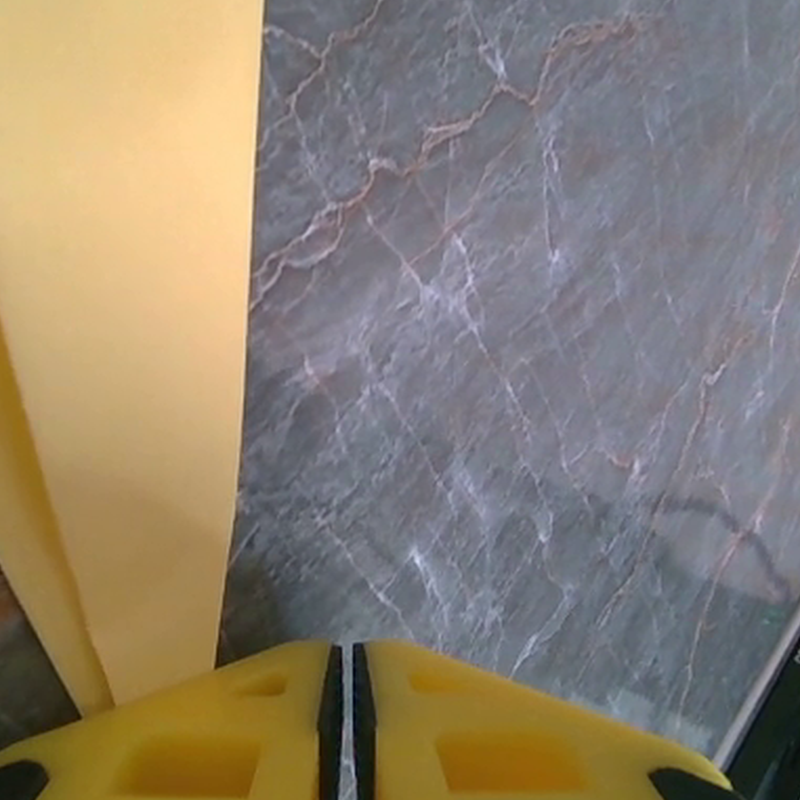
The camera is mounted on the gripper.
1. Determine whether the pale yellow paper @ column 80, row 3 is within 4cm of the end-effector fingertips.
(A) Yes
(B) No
(B) No
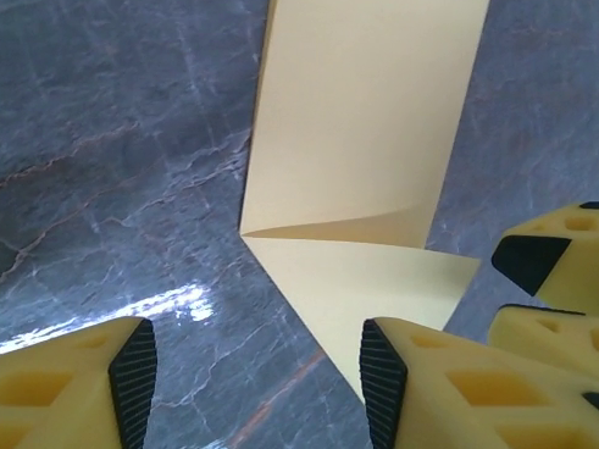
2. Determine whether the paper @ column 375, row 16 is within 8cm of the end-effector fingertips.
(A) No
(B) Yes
(A) No
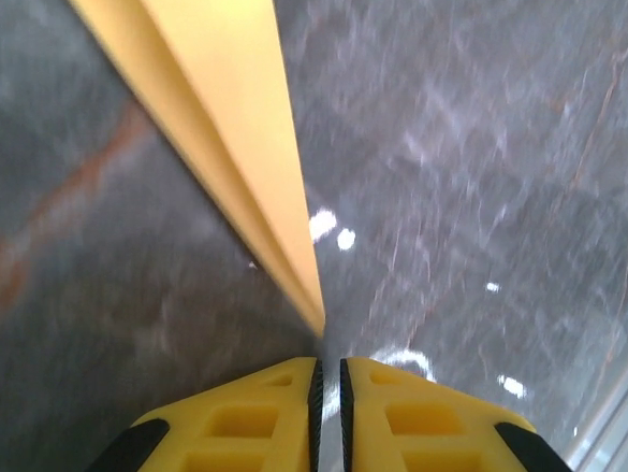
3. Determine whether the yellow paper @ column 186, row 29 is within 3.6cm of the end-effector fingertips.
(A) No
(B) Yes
(A) No
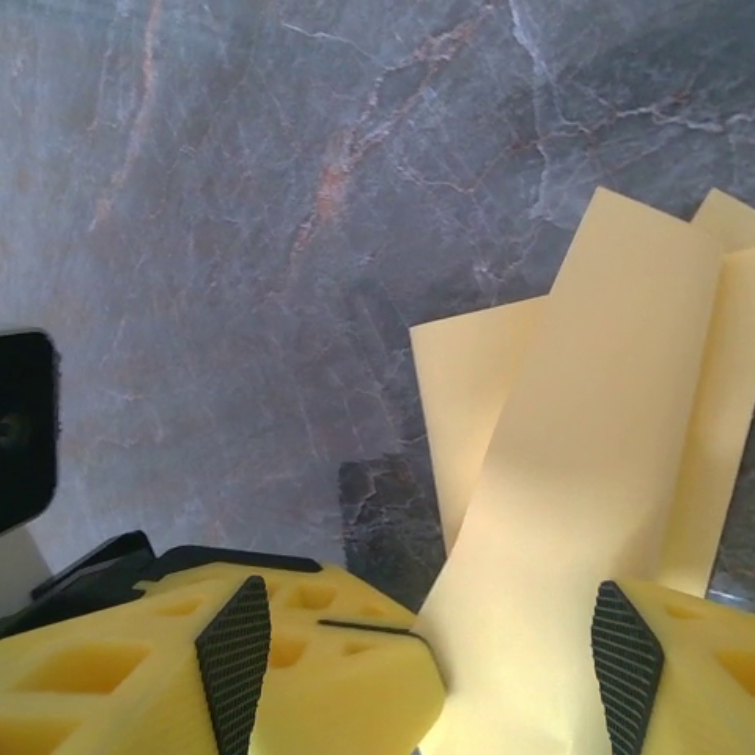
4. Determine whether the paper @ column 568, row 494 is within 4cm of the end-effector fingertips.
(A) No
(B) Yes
(B) Yes
